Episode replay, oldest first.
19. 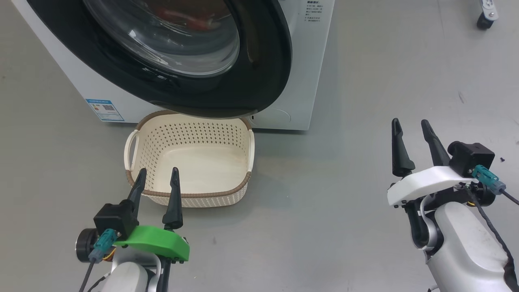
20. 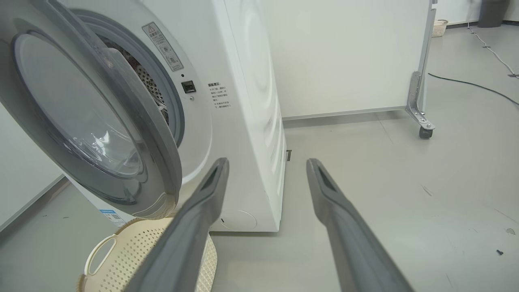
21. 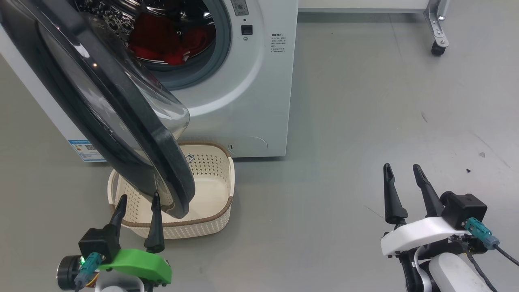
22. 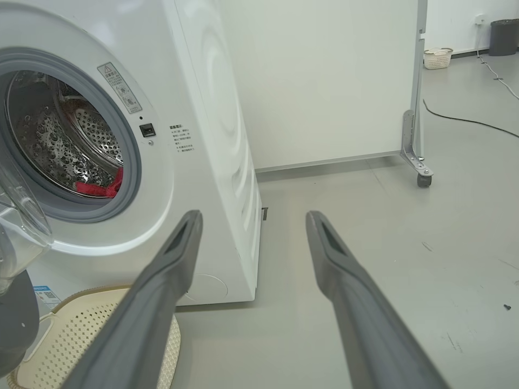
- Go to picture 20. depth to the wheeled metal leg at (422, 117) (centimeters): 78.7
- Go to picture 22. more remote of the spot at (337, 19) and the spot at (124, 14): spot at (337, 19)
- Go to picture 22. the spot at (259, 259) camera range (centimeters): 75.3
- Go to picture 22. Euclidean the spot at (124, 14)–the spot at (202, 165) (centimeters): 22.2
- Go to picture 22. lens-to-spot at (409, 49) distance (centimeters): 81.8
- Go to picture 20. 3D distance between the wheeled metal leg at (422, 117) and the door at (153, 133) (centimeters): 95.8
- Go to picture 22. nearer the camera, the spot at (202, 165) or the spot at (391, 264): spot at (202, 165)
